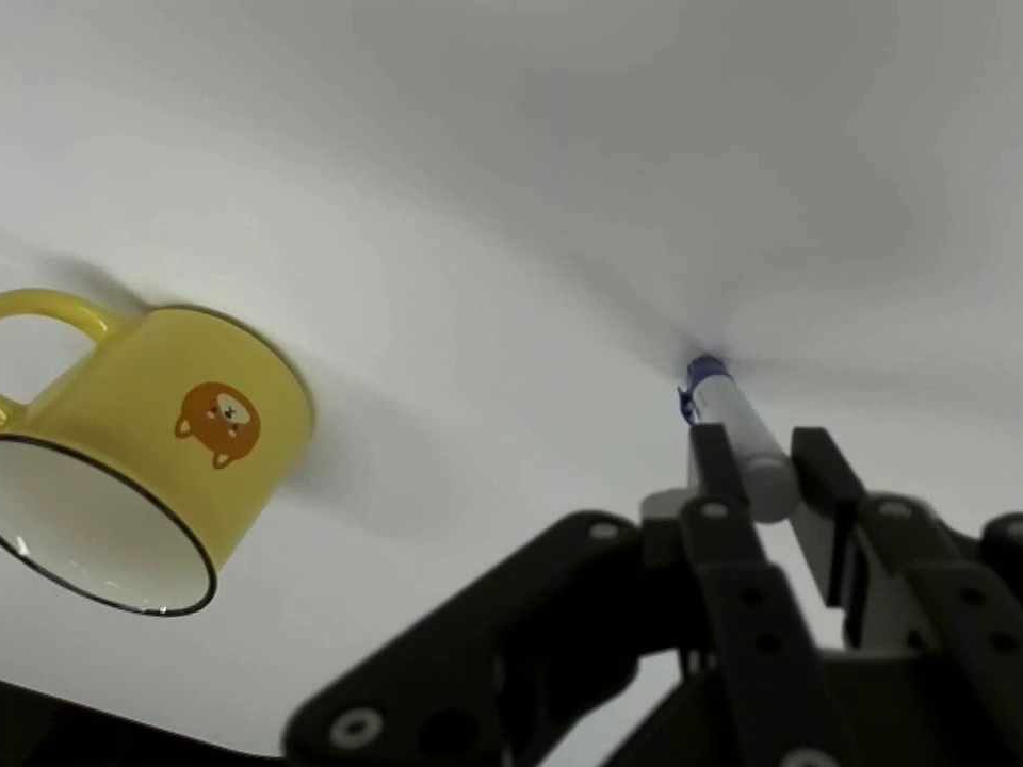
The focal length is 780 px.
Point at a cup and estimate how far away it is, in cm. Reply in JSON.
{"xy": [166, 415], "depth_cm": 26.4}
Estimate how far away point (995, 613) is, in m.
0.095
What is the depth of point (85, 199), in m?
0.291
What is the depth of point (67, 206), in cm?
29.4
